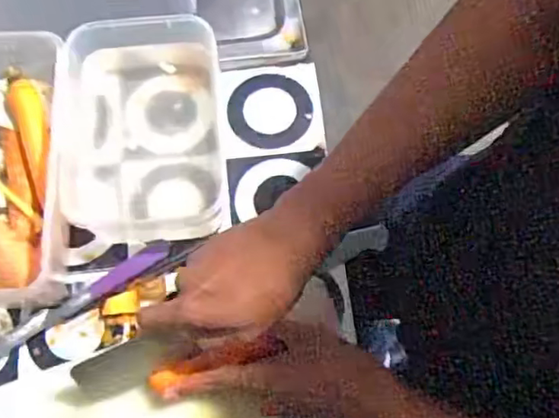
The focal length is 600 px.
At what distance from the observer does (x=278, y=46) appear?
62.8cm

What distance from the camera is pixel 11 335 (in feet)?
1.68

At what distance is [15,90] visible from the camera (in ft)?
1.77

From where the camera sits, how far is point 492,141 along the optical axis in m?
0.36

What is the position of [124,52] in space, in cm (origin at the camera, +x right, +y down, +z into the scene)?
(-15.1, -15.3, 57.6)

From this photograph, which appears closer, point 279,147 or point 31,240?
point 31,240

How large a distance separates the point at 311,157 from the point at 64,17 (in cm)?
35.0

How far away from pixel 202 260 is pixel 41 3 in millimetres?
426

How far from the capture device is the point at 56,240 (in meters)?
0.53

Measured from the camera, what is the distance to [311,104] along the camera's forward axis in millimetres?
612

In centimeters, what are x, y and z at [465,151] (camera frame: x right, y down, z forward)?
(11.1, -3.4, 36.3)

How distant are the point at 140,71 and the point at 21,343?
0.28 m

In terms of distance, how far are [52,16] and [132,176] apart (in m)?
0.26

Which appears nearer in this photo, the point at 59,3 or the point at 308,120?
the point at 308,120

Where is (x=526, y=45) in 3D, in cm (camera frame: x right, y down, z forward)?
(13.4, -8.9, 33.0)

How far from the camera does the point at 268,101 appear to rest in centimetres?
61.3

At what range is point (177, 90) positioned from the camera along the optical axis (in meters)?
0.59

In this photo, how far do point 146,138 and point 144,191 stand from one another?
0.05 metres

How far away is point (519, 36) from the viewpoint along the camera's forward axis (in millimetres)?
329

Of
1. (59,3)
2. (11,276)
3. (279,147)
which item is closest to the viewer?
(11,276)

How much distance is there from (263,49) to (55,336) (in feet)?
1.15

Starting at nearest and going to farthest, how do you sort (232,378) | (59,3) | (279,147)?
(232,378)
(279,147)
(59,3)

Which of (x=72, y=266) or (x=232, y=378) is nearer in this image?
(x=232, y=378)
